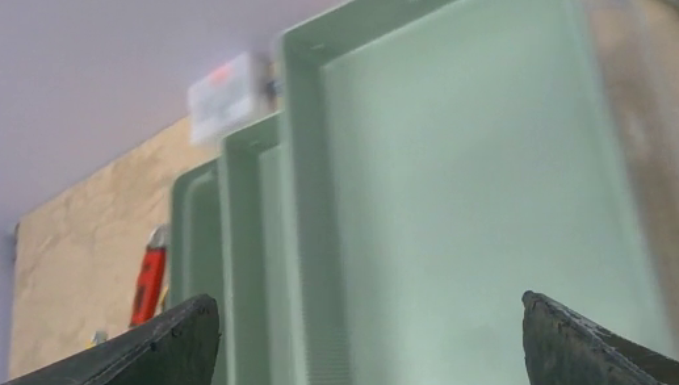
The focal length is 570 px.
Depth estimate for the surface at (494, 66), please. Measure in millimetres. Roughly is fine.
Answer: 300 mm
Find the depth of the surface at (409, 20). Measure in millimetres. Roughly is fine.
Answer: 337 mm
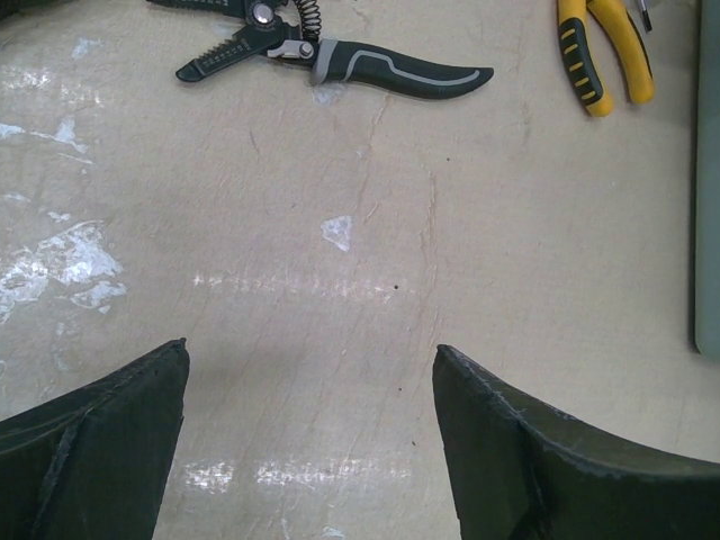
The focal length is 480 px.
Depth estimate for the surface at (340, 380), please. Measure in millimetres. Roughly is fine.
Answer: 229 mm
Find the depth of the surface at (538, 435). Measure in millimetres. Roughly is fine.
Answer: 80 mm
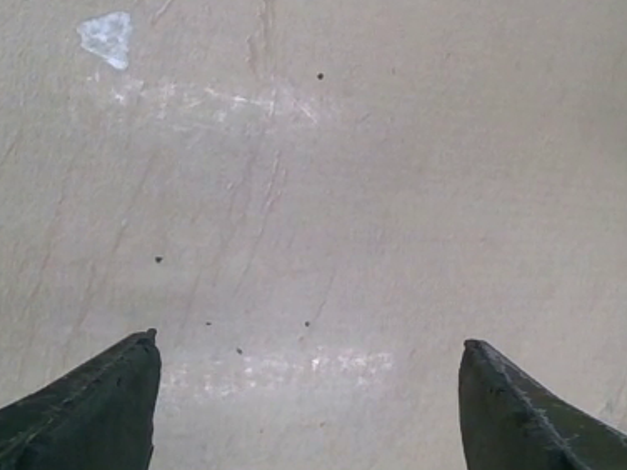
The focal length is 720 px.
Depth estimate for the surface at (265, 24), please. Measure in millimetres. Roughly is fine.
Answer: 243 mm
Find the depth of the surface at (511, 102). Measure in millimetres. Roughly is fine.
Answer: 284 mm
